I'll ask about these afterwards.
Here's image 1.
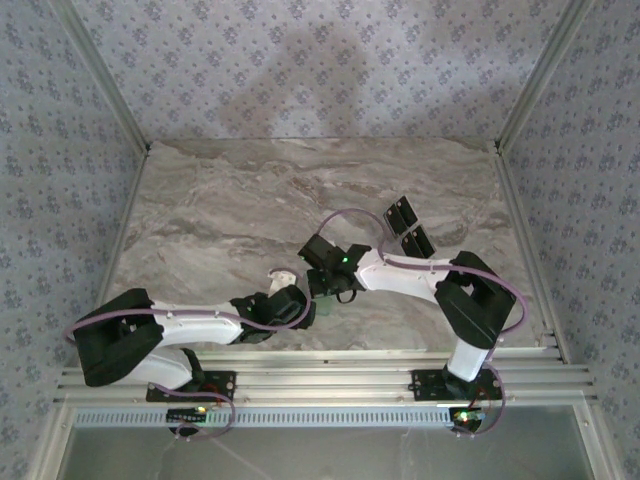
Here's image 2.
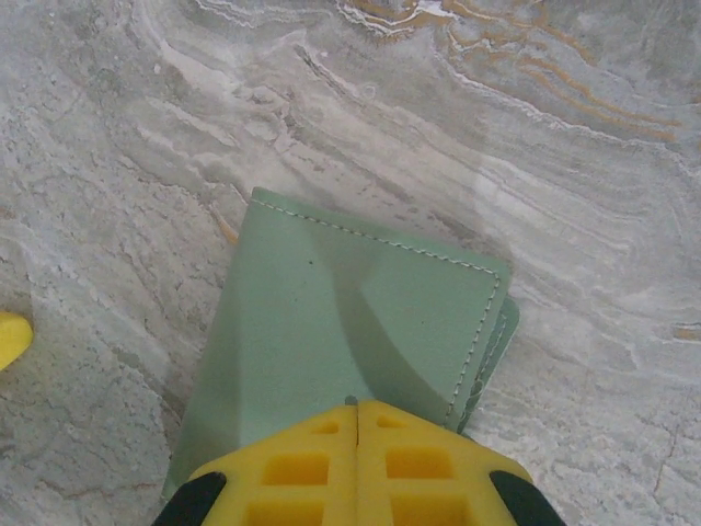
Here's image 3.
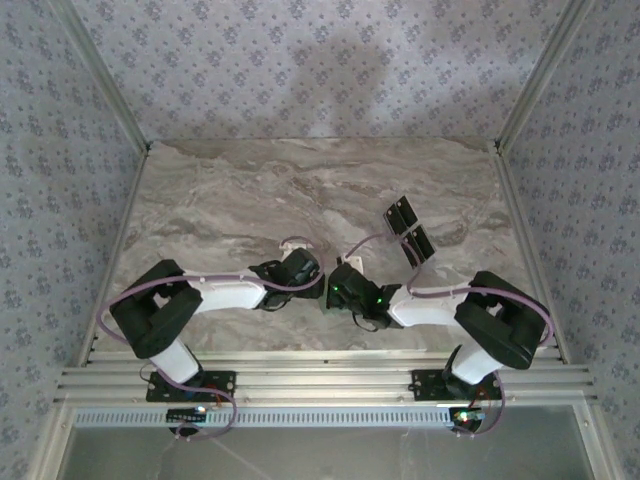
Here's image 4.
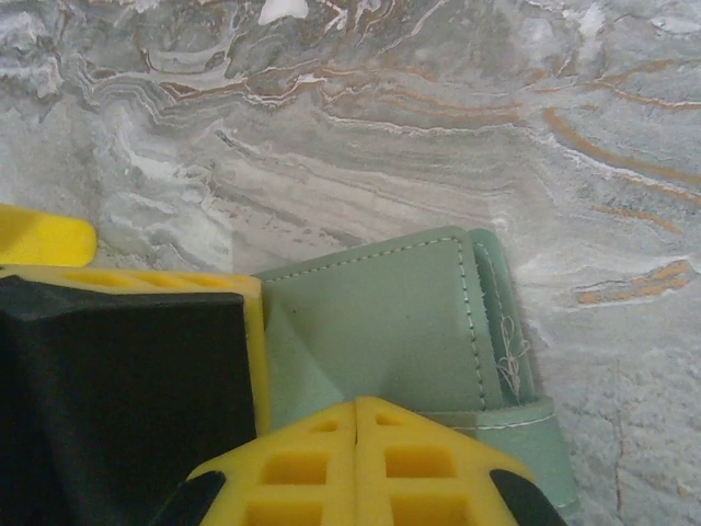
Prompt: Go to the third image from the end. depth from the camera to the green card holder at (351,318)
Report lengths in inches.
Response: Depth: 4.7 inches.

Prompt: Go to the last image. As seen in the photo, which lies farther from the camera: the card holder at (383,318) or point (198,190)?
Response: Point (198,190) is the farther one.

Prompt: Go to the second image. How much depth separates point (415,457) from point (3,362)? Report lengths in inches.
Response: That's about 2.9 inches.

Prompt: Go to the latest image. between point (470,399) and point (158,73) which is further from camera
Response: Point (158,73), I'd say.

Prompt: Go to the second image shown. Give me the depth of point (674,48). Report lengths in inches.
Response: I'd say 4.2 inches.

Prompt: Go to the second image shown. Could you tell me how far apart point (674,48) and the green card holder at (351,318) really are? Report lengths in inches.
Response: About 4.2 inches, straight-line.

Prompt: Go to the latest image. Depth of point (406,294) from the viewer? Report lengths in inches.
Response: Close to 3.9 inches.

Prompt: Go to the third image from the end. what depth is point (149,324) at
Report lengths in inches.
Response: 5.6 inches or so.

